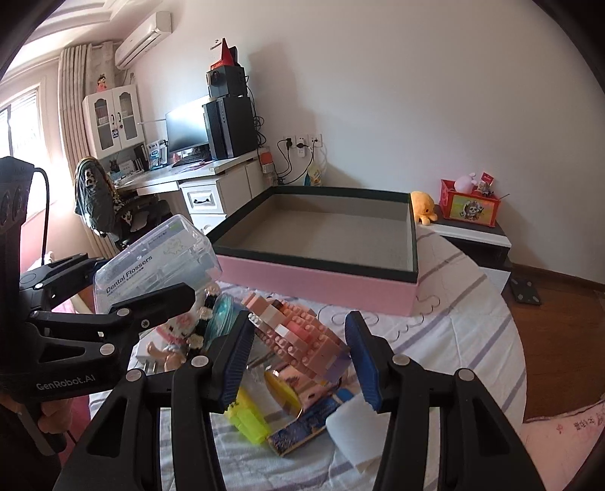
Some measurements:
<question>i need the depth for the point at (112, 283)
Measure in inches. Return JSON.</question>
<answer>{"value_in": 4.5}</answer>
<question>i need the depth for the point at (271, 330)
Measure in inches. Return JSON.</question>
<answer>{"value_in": 3.8}</answer>
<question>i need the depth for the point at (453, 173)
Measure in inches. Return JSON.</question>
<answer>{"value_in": 41.8}</answer>
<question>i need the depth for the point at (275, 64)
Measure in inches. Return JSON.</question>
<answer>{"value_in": 42.3}</answer>
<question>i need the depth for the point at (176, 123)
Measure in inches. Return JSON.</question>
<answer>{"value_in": 54.4}</answer>
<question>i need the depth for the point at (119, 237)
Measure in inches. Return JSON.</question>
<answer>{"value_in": 55.9}</answer>
